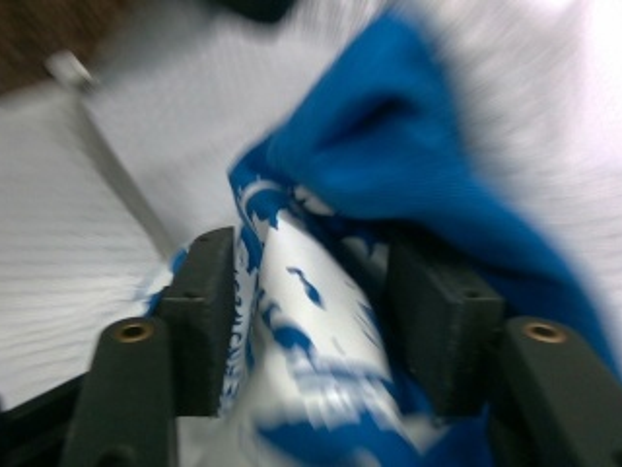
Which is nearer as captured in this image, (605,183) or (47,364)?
(47,364)

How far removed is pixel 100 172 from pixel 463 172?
14.8cm

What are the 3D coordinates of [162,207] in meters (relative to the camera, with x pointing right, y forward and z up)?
(-0.060, 0.164, 0.010)

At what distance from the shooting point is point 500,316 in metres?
0.076

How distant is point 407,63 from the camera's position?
0.088m

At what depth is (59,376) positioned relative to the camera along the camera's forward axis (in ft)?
0.409

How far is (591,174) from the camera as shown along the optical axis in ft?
0.634

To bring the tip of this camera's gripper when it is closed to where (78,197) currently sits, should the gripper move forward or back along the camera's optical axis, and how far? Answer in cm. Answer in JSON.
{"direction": "forward", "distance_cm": 5.1}

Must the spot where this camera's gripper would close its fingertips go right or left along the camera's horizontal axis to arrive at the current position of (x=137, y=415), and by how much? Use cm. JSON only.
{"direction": "left", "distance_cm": 2.2}

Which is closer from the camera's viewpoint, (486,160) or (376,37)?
(376,37)

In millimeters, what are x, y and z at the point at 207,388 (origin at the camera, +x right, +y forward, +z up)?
(-19, 74, -28)

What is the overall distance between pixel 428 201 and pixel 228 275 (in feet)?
0.146

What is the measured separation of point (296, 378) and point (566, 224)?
0.150 m

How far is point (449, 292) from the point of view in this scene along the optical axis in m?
0.076

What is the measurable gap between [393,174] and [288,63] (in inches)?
6.48

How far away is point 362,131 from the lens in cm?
9.2

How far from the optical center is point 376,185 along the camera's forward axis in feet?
0.287

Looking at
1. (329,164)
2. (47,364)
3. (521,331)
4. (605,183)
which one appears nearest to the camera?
(521,331)

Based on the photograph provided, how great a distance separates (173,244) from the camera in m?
0.156

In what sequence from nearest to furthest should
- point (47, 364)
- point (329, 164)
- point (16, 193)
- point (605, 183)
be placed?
point (329, 164) → point (47, 364) → point (16, 193) → point (605, 183)

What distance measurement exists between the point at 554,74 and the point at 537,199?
94mm

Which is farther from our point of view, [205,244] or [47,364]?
[47,364]

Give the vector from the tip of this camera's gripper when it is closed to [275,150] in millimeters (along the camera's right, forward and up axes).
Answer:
(-9, -9, 29)

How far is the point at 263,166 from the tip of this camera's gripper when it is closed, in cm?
3.1

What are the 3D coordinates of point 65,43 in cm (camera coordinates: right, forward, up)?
(-12.2, 19.8, 9.4)

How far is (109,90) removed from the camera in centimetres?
20.7
